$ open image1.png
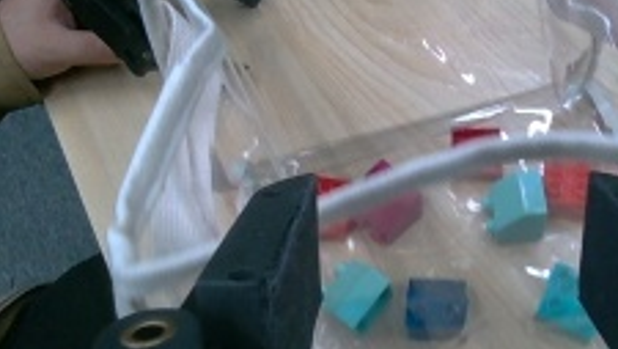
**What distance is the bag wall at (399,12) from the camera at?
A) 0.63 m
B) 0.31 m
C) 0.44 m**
C

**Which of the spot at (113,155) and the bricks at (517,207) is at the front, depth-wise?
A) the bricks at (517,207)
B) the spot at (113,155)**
A

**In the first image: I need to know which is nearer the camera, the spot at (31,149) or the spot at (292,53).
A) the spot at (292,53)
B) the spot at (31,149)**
A

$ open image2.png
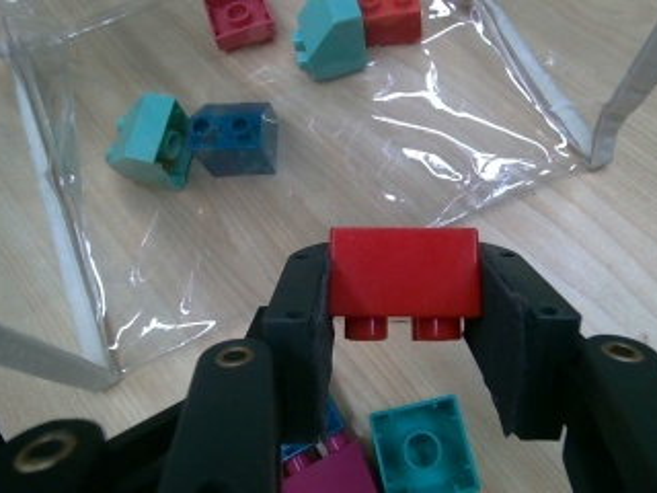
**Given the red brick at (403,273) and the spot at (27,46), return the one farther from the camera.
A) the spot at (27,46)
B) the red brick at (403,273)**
A

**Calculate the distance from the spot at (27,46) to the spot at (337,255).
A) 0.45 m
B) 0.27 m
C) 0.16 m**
B

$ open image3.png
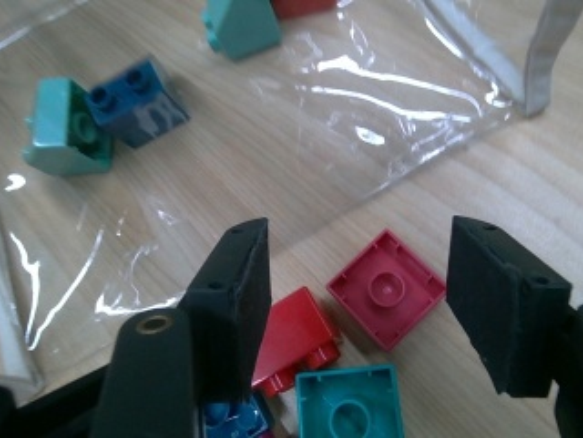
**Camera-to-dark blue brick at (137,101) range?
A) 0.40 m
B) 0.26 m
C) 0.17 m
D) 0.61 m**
C

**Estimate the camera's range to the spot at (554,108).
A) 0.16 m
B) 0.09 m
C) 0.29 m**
A

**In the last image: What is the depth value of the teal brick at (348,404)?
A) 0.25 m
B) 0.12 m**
B

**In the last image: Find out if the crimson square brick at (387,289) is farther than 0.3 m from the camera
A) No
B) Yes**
A

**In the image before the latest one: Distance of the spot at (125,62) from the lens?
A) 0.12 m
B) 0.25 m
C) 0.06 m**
B

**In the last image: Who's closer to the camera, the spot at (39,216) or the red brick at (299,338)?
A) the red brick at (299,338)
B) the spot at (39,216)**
A

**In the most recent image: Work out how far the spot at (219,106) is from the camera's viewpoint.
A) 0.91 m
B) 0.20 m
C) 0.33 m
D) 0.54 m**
B

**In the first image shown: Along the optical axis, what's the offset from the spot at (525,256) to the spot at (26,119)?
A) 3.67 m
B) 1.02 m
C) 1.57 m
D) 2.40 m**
B

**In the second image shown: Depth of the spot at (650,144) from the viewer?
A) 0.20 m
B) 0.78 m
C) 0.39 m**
A

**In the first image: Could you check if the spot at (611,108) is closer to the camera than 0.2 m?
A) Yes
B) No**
B

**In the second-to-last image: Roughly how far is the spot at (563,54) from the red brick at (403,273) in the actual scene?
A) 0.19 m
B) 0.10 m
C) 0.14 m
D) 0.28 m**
A

